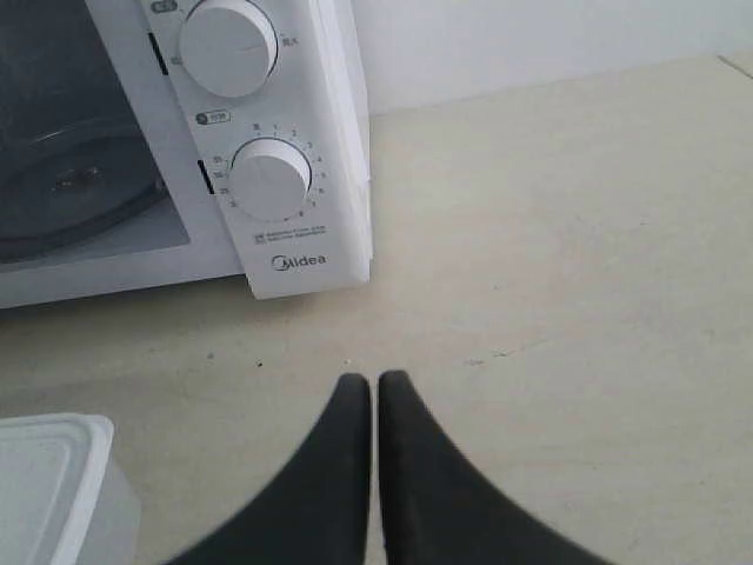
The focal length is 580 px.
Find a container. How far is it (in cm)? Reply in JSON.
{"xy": [47, 483], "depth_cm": 23.4}
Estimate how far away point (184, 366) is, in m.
0.382
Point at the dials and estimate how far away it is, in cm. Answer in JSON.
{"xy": [272, 179], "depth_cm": 32.3}
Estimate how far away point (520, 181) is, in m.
0.501
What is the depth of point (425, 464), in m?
0.081
